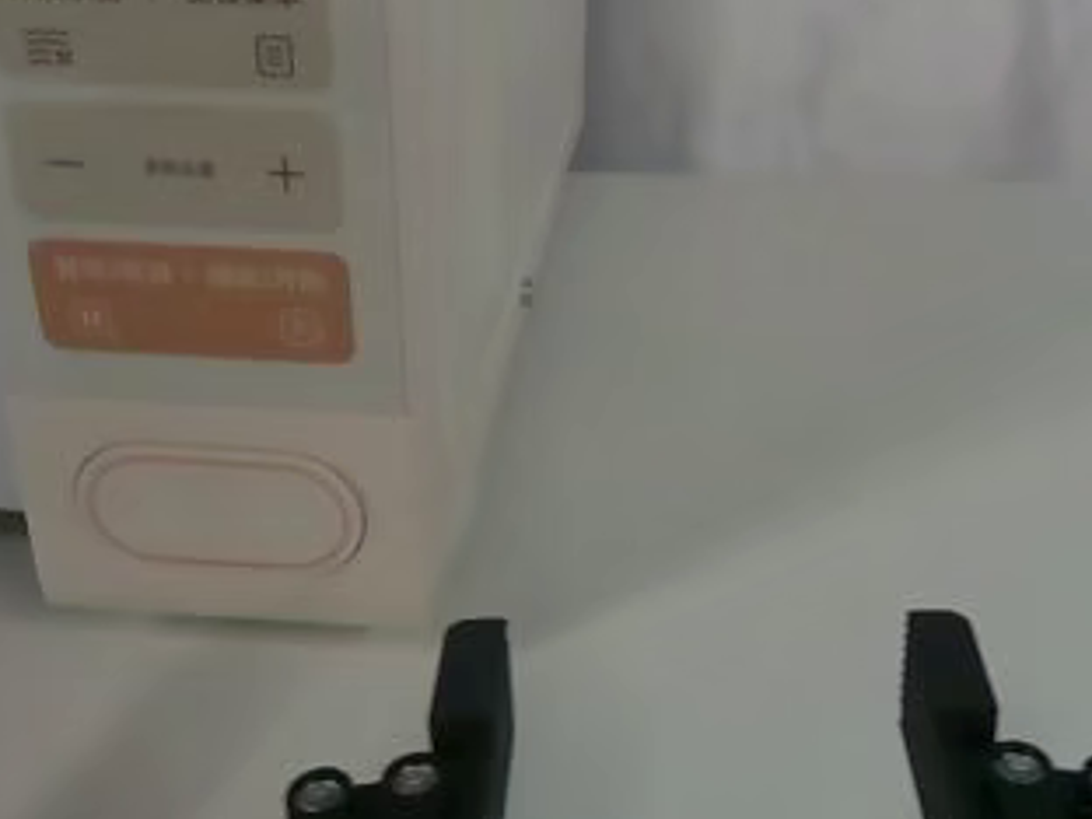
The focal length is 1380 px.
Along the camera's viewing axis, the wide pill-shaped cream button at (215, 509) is 26.9 centimeters out.
